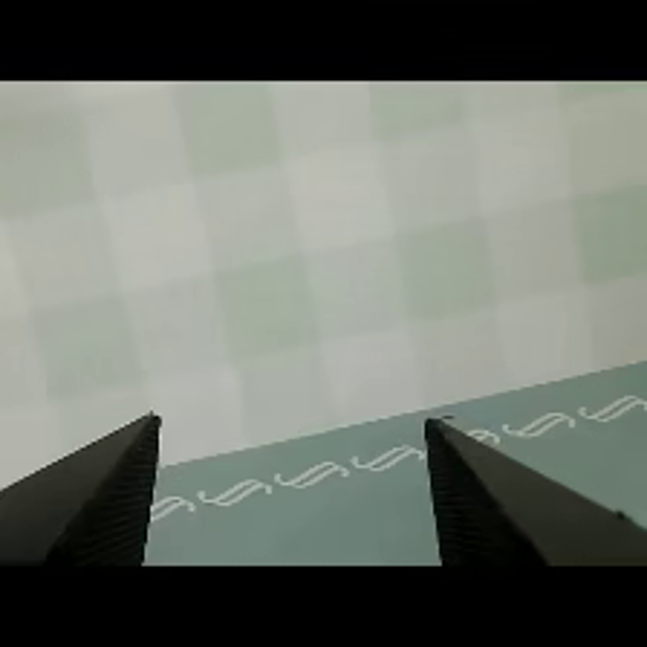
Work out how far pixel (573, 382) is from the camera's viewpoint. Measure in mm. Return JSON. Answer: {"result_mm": 303}
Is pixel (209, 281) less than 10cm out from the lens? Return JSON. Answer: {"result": false}
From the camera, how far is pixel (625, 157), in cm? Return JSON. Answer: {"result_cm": 29.0}
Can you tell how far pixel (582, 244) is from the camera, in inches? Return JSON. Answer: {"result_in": 11.6}
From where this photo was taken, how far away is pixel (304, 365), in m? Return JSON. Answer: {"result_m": 0.295}
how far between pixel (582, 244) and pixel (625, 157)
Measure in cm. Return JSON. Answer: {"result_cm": 3.9}
